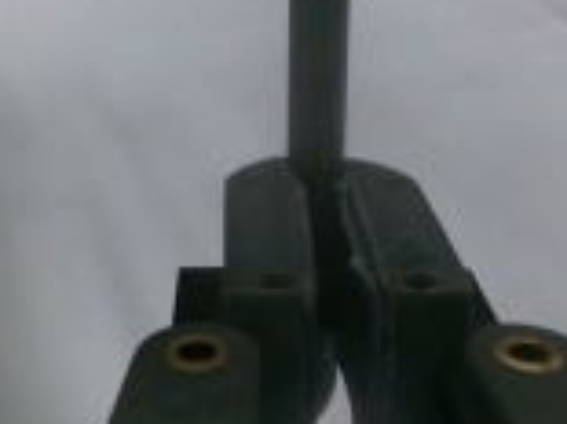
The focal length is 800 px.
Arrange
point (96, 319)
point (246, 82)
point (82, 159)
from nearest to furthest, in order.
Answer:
point (96, 319), point (82, 159), point (246, 82)

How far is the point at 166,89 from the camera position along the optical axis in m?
0.31

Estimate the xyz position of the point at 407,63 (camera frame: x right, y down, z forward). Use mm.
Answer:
(46, -56, 300)

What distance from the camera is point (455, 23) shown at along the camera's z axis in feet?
1.04

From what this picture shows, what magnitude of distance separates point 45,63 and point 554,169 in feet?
0.69

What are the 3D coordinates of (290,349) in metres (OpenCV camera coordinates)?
(0.001, 0.013, 0.075)

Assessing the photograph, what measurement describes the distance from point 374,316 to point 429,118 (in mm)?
206

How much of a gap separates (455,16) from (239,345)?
0.28 meters

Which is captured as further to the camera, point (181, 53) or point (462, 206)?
point (181, 53)

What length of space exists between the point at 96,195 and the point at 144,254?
0.118 ft

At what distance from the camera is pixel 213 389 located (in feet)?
0.21

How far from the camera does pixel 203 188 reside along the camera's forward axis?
26.4 cm

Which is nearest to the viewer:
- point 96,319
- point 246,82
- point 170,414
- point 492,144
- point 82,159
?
point 170,414

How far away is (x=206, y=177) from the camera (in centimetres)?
26.8

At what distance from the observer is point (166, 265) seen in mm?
240

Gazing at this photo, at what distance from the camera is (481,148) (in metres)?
0.26

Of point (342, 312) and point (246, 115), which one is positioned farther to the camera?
point (246, 115)

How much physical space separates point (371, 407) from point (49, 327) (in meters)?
0.17

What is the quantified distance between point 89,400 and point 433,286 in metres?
0.15

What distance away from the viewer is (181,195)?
26.2cm

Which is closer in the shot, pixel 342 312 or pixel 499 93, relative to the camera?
pixel 342 312

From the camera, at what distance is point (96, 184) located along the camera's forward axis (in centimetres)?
27.2

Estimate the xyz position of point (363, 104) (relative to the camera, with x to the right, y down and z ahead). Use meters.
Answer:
(0.029, -0.039, 0.287)
